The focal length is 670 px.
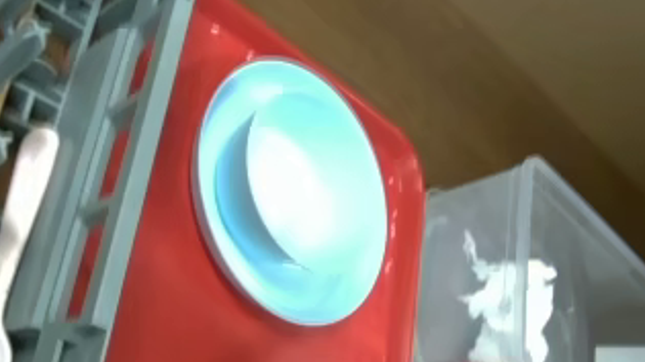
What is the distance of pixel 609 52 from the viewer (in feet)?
2.630

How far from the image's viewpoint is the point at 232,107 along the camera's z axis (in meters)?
0.434

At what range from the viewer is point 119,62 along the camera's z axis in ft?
1.053

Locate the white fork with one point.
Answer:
(7, 283)

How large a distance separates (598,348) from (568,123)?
283 millimetres

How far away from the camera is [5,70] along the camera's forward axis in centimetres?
28.0

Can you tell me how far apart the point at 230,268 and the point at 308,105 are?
12.9cm

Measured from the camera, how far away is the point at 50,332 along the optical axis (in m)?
0.251

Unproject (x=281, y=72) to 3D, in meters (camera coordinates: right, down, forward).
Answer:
(-0.030, -0.075, 0.470)

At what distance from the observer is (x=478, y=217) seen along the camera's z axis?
0.549m

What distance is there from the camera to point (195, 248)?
399 mm

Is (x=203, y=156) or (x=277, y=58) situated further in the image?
(x=277, y=58)

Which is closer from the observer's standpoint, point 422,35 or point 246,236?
point 246,236

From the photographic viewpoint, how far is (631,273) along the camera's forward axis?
0.710 metres

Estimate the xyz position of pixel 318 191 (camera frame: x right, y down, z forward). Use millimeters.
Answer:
(-5, 8, 474)

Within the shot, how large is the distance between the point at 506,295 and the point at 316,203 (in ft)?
0.494

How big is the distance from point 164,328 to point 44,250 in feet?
0.352

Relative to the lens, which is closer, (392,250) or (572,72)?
(392,250)
